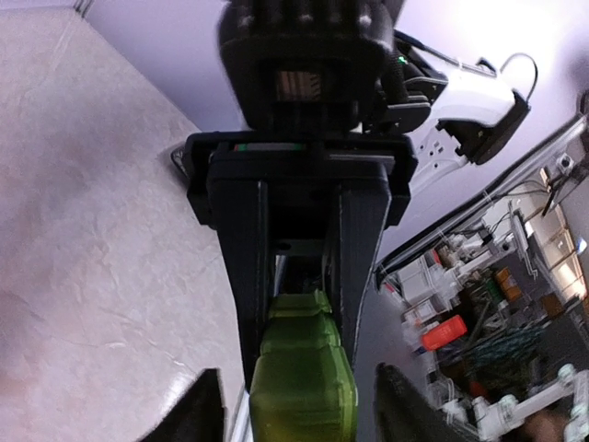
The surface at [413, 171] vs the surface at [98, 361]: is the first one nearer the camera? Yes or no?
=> yes
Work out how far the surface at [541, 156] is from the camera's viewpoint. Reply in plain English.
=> From where the picture was taken, the surface at [541, 156] is about 60.1 cm away.
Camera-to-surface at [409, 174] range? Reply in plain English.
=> The camera sees the surface at [409, 174] at a depth of 13.4 cm.
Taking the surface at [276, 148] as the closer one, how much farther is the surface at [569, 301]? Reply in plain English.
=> The camera's distance to the surface at [569, 301] is greater than its distance to the surface at [276, 148] by 252.9 cm.
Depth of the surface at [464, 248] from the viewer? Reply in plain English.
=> Seen from the camera, the surface at [464, 248] lies at a depth of 123.0 cm.
